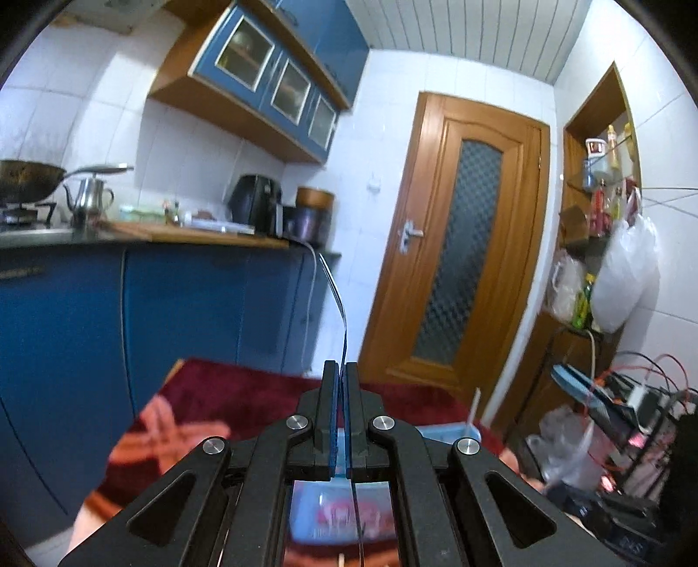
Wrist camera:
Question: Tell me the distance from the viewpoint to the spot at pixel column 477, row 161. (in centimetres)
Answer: around 121.1 centimetres

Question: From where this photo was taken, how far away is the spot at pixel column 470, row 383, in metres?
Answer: around 1.387 metres

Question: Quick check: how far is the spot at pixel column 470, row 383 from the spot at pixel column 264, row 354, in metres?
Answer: around 1.135 metres

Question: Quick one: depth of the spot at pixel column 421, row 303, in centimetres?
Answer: around 139.8 centimetres

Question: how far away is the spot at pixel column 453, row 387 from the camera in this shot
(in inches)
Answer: around 55.4 inches

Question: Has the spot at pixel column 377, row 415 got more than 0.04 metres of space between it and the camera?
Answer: yes

